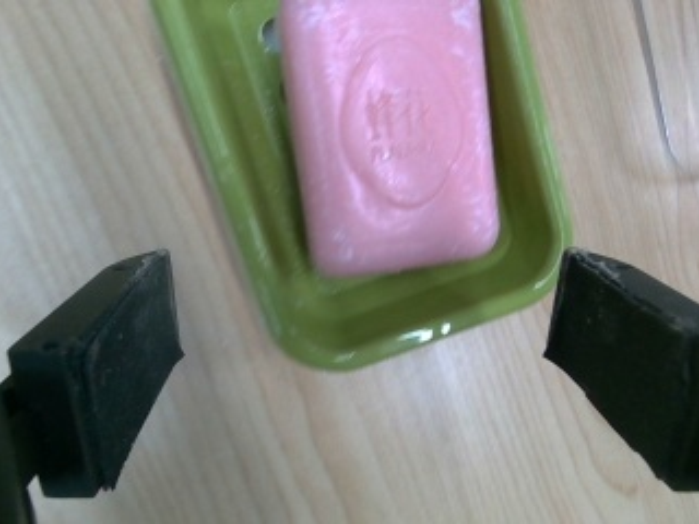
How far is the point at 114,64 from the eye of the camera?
145mm

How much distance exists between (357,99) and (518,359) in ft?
0.372

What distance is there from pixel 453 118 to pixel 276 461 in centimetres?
12.8

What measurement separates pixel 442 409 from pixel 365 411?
0.028 meters

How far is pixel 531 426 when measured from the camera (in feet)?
0.587

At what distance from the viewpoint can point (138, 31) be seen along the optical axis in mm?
145

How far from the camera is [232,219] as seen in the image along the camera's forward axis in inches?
4.82

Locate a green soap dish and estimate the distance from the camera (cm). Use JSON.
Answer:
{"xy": [346, 317], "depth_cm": 13.8}

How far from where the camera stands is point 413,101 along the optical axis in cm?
11.6

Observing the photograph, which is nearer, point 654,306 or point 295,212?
point 654,306

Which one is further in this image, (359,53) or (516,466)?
(516,466)

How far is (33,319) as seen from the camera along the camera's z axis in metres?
0.151

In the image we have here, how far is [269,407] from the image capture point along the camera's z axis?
0.539ft

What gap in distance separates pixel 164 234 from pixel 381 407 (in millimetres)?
95

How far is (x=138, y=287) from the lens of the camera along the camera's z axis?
81mm

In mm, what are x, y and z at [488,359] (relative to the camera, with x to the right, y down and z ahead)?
(50, 35, 173)

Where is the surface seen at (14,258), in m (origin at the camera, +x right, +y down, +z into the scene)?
(-0.107, -0.001, 0.148)
